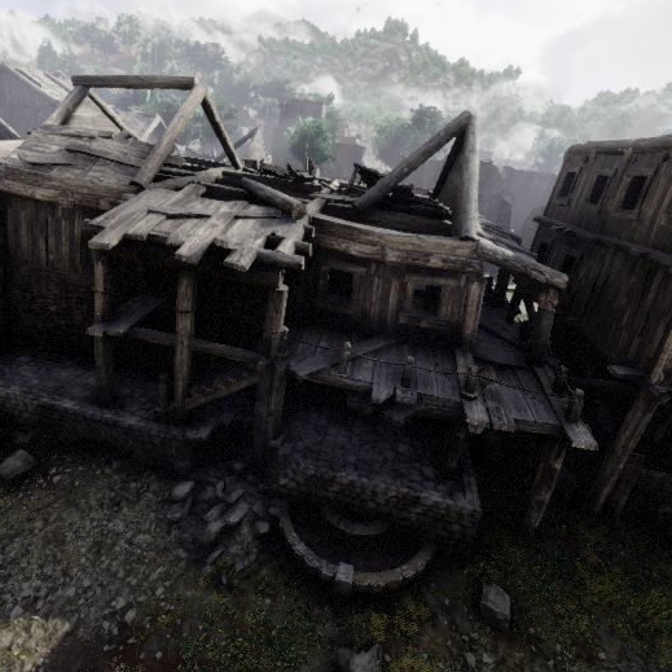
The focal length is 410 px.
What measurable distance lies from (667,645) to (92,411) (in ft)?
48.0

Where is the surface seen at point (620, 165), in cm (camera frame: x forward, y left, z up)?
(1335, -886, 539)

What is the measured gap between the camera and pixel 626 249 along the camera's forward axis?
39.9 ft

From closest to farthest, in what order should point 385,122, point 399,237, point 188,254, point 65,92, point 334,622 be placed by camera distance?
point 188,254, point 334,622, point 399,237, point 65,92, point 385,122

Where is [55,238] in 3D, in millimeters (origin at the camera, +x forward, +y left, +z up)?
(11962, 8627, 2994)

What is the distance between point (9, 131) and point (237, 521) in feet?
74.4

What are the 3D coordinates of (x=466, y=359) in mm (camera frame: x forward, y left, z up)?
(11541, -3493, -588)

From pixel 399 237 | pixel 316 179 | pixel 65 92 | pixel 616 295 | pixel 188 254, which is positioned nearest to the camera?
pixel 188 254

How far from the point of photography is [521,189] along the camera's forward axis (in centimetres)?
4818

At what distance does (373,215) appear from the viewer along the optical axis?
1312 centimetres

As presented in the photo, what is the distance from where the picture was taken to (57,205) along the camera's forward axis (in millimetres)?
11579

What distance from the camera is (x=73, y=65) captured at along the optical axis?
214 feet

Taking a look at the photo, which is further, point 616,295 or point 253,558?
point 616,295

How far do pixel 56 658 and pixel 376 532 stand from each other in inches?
271

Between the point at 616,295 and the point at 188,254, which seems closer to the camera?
the point at 188,254

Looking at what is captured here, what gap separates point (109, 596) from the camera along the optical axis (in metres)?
8.92

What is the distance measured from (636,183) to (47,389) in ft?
60.5

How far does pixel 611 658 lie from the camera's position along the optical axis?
9420 millimetres

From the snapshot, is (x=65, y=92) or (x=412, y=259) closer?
(x=412, y=259)

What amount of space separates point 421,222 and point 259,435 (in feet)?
26.5

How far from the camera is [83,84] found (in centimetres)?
1423

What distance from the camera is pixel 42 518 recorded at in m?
9.94

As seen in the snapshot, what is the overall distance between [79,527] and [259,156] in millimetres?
33336
